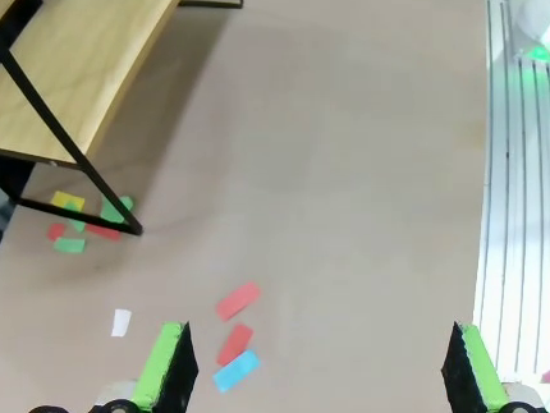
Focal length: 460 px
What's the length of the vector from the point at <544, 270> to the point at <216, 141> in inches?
approximately 20 inches
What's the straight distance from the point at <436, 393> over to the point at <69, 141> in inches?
approximately 17 inches
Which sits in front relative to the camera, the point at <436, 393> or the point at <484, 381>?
the point at <484, 381>
